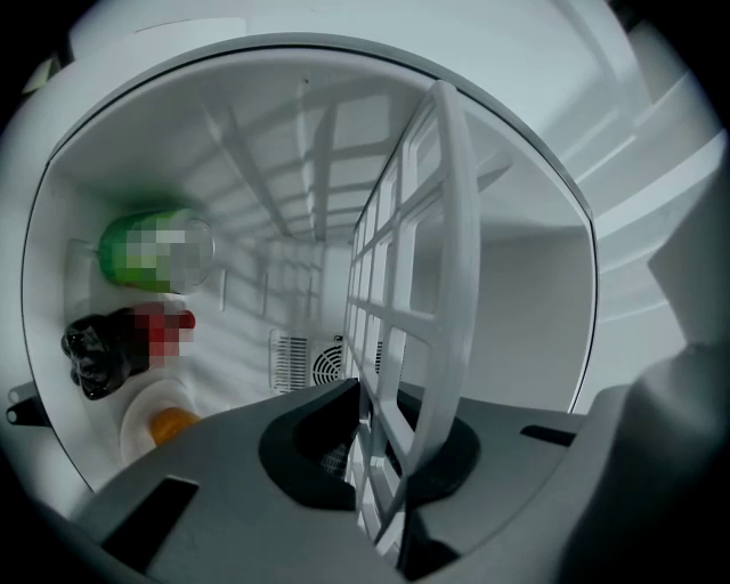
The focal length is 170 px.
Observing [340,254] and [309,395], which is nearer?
[309,395]

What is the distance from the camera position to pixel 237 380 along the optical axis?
0.205 metres

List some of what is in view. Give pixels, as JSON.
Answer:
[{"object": "green can", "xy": [142, 246]}]

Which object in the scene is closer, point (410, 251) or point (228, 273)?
point (410, 251)

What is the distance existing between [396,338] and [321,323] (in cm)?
17.9

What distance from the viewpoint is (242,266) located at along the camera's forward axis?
0.675 feet

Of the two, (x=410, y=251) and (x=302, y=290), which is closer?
(x=410, y=251)

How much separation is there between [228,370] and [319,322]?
15.9 centimetres

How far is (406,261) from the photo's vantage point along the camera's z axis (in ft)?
0.239

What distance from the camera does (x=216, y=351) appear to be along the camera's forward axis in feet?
0.646

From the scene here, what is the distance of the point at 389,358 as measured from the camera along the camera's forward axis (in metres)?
0.073

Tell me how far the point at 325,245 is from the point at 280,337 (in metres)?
0.142

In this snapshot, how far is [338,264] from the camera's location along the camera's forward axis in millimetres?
236

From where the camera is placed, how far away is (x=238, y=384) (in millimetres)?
205

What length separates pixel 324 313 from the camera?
0.235 metres

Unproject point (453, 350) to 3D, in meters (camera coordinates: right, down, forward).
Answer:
(0.023, 0.015, 0.041)

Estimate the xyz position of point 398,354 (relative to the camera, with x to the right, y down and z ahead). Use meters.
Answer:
(0.015, 0.027, 0.073)

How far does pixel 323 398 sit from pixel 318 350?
0.547 ft
